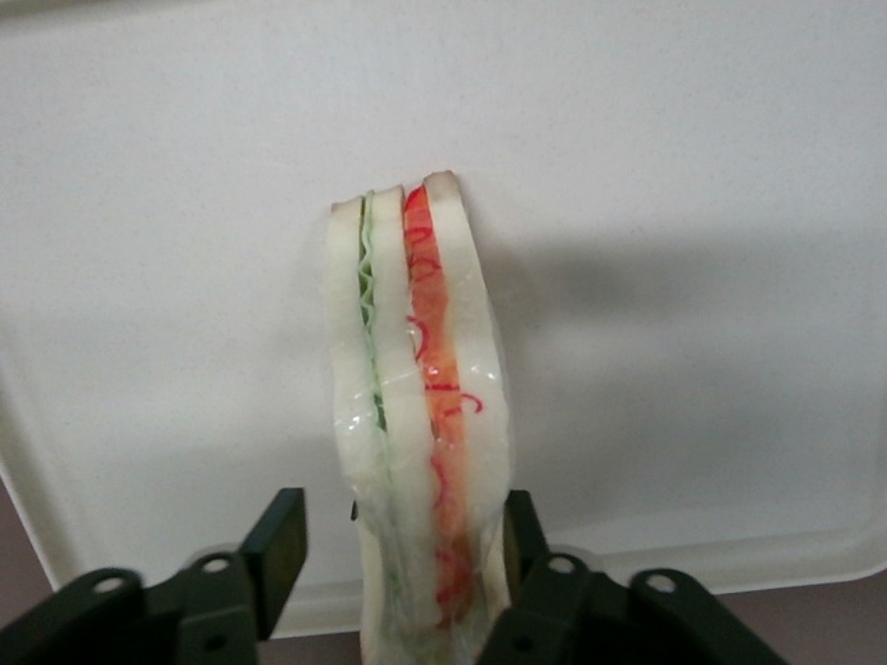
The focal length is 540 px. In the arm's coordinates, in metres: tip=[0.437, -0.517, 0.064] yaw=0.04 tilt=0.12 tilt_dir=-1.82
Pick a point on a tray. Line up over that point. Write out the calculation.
Tray: at (670, 165)
Where the gripper would land: (407, 511)
Error right in the picture: about 0.090 m
Error up in the picture: about 0.101 m
Picture right, in the arm's axes = (cos(yaw), sin(yaw)) = (cos(0.04), sin(0.04)) = (0.999, 0.040)
Picture up, in the arm's axes = (-sin(yaw), cos(yaw)) = (-0.040, 0.999)
Move = error right * picture right + error up * picture up = 0.090 * (0.999, 0.040) + 0.101 * (-0.040, 0.999) = (0.086, 0.104) m
New position = tip + move = (0.437, -0.517) + (0.086, 0.104) = (0.523, -0.413) m
Distance to move = sqrt(0.086^2 + 0.104^2) = 0.135 m
Lined up before moving (within 0.02 m)? 0.135 >= 0.02, so no
